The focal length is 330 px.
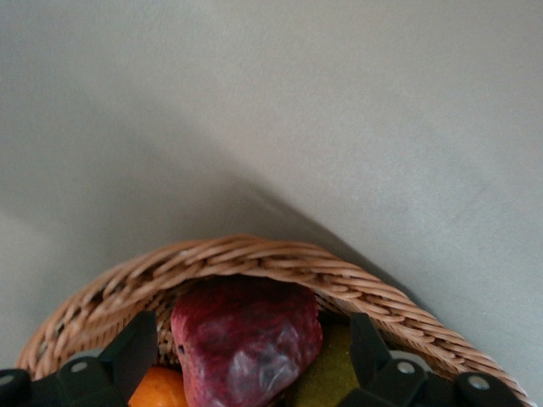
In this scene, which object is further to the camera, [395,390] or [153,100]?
[153,100]

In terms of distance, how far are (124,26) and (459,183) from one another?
8.86 inches

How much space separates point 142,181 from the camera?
20.6cm

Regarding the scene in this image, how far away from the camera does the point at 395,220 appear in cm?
22.2

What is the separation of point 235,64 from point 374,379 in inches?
6.71

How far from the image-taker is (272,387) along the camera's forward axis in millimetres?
164

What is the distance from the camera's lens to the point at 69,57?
0.18 meters

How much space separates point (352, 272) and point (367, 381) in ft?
0.17

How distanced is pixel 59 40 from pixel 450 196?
25.4 centimetres

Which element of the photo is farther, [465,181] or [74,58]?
[465,181]

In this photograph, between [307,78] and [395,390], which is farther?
[307,78]

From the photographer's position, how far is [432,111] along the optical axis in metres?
0.20

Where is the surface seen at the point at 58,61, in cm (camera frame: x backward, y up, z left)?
(-18.3, 8.2, 12.1)

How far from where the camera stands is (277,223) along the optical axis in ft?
0.72

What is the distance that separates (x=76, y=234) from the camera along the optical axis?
8.41 inches

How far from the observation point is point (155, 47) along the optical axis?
184mm

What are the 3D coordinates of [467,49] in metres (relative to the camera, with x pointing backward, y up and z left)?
(-0.193, 0.093, -0.115)

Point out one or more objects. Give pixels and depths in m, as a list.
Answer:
- apple [246, 348]: 0.157 m
